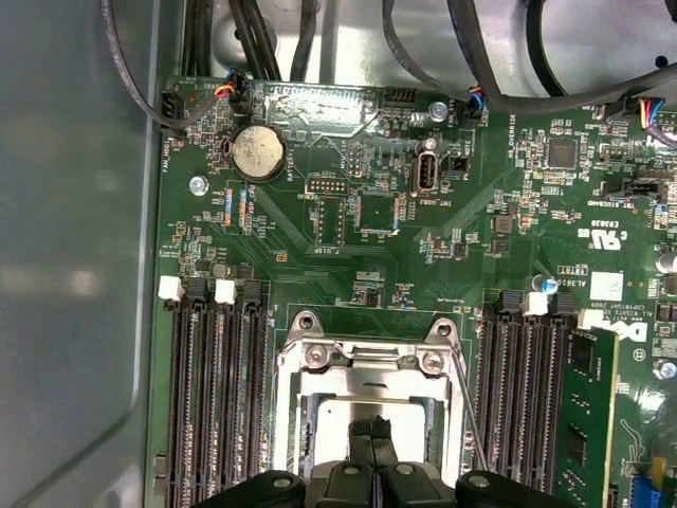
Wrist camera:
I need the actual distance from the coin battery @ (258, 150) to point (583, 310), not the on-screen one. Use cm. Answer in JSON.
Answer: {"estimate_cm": 13.5}
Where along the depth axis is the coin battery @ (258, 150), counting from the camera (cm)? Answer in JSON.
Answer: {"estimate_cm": 16.2}
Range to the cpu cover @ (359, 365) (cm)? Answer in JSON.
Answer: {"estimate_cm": 16.4}
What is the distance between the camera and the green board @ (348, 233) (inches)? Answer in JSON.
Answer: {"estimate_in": 6.7}
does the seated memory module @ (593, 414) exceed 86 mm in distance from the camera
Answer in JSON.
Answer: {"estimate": true}
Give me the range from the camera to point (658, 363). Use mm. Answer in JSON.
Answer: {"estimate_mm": 171}
